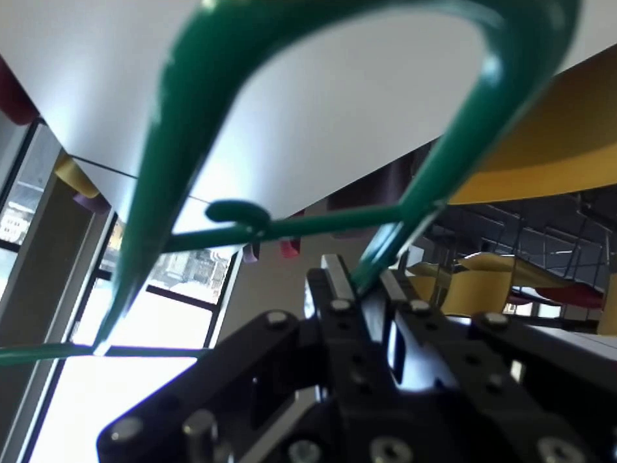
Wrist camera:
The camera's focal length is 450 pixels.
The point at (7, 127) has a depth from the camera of 9.4 feet.
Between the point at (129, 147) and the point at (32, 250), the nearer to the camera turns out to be the point at (129, 147).
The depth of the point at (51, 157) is 10.8 feet.
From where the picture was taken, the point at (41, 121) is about 10.8 feet away.
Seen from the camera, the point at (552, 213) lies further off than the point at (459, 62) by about 7.2 feet.
